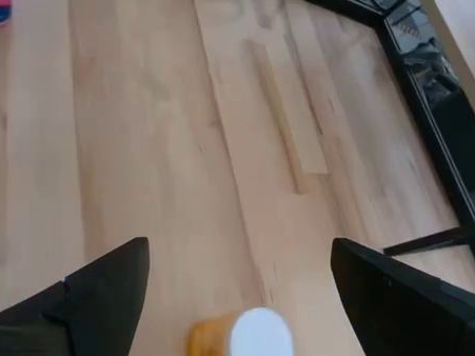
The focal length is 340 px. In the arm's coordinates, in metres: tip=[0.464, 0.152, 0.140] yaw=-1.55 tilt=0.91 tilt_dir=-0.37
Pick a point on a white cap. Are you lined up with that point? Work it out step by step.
White cap: pixel (260, 342)
Going straight down, the gripper lands at: (128, 308)
Error right in the image ≈ 0.064 m
Error up in the image ≈ -0.022 m
Image right, in the arm's axes = (cos(yaw), sin(yaw)) = (cos(-1.55), sin(-1.55)) = (0.021, -1.000)
Image up, in the arm's axes = (-sin(yaw), cos(yaw)) = (1.000, 0.021)
Move = error right × image right + error up × image up = 0.064 × (0.021, -1.000) + (-0.022) × (1.000, 0.021) = (-0.021, -0.064) m
Goal = tip + move = (0.464, 0.152) + (-0.021, -0.064) = (0.443, 0.088) m
Length of the move = √((-0.021)² + (-0.064)²) = 0.067 m
Lined up (within 0.02 m)? 0.067 ≥ 0.02, so no
